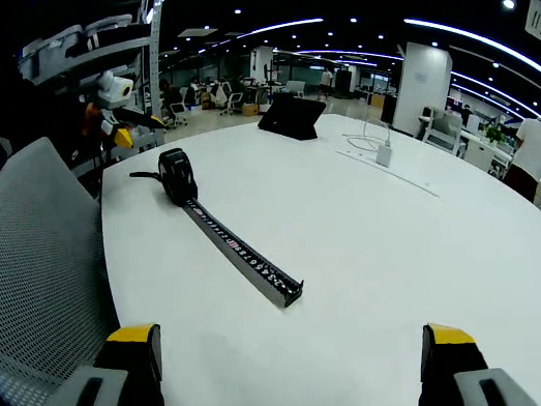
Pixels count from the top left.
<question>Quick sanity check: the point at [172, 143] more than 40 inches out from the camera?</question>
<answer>nope</answer>
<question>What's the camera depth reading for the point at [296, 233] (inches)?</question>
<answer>11.4 inches</answer>
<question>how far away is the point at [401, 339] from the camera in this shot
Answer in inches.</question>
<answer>6.0 inches</answer>
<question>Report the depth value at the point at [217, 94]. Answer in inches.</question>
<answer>196.6 inches</answer>
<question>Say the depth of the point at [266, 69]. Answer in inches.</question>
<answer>222.4 inches</answer>
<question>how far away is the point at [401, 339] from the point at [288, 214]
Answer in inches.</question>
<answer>9.0 inches</answer>
